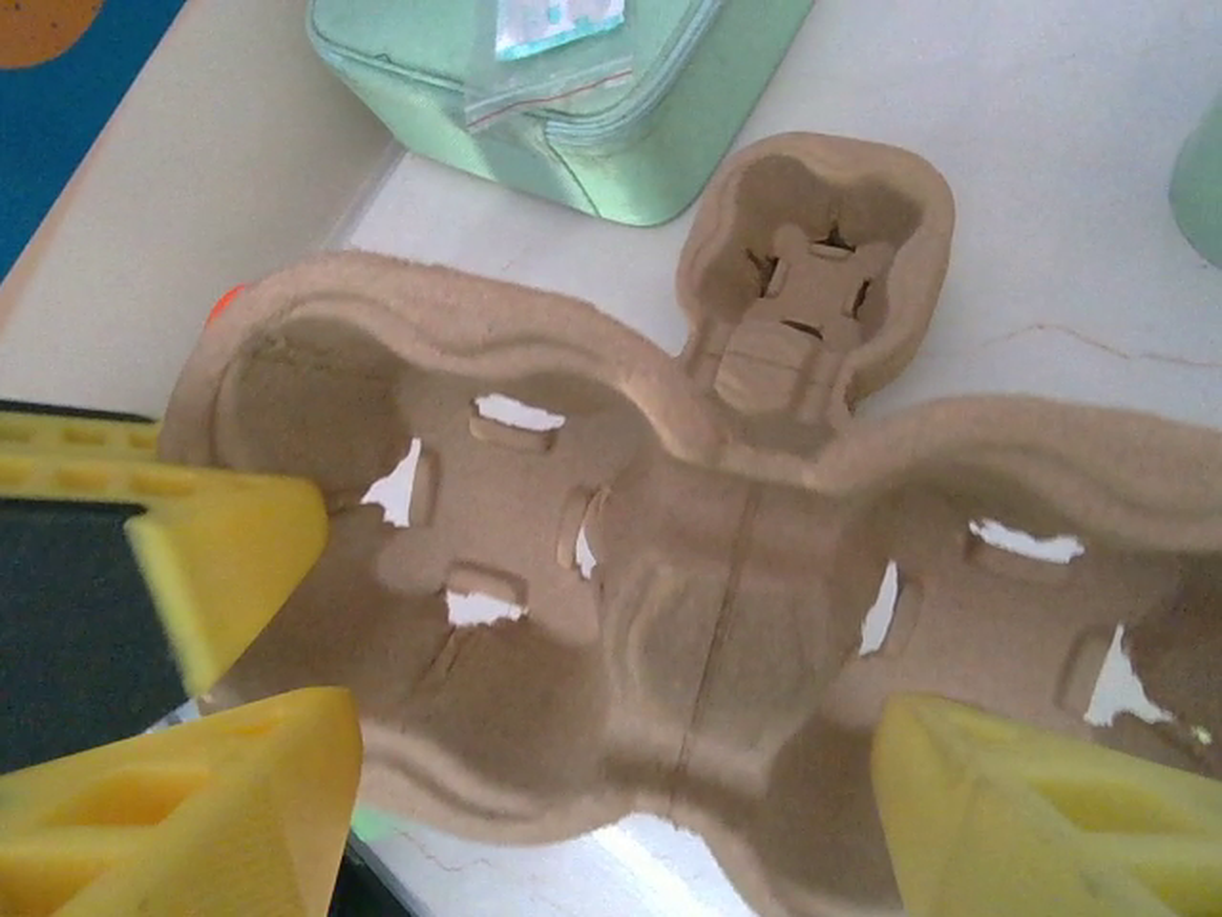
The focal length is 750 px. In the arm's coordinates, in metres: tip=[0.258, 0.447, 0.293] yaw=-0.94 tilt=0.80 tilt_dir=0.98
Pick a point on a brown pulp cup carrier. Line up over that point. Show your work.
Brown pulp cup carrier: pixel (707, 593)
Going straight down, the gripper lands at: (686, 712)
Error right in the image ≈ 0.006 m
Error up in the image ≈ 0.019 m
Image right, in the arm's axes = (cos(yaw), sin(yaw)) = (cos(-0.94), sin(-0.94)) = (0.590, -0.808)
Image up, in the arm's axes = (-sin(yaw), cos(yaw)) = (0.808, 0.590)
Move = error right * image right + error up * image up = 0.006 * (0.590, -0.808) + 0.019 * (0.808, 0.590) = (0.019, 0.006) m
New position = tip + move = (0.258, 0.447) + (0.019, 0.006) = (0.277, 0.453) m
Length of the move = sqrt(0.019^2 + 0.006^2) = 0.01992 m
Already lined up (within 0.02 m)? 0.01992 < 0.02, so yes
